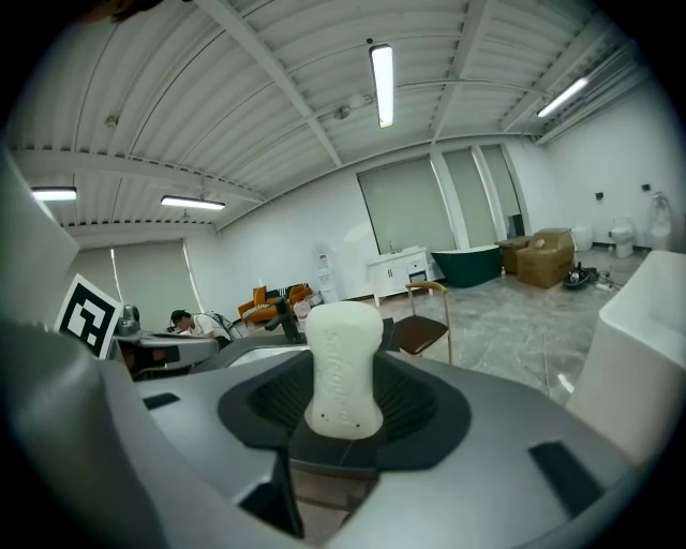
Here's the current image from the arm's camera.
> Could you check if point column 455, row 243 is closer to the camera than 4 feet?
no
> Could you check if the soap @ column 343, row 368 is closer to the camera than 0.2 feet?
no
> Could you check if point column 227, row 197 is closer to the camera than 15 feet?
yes
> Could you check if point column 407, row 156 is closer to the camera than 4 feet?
no
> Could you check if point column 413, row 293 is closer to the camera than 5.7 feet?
no
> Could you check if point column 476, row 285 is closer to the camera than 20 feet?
yes
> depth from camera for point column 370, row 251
approx. 10 feet
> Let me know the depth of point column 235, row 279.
approx. 12 feet
